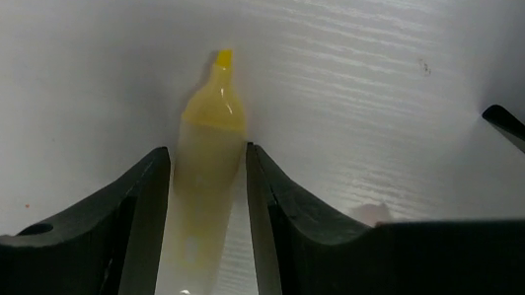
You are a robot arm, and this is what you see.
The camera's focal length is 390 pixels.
fingertip distance (the yellow cap at (224, 57)):
3.8 cm.
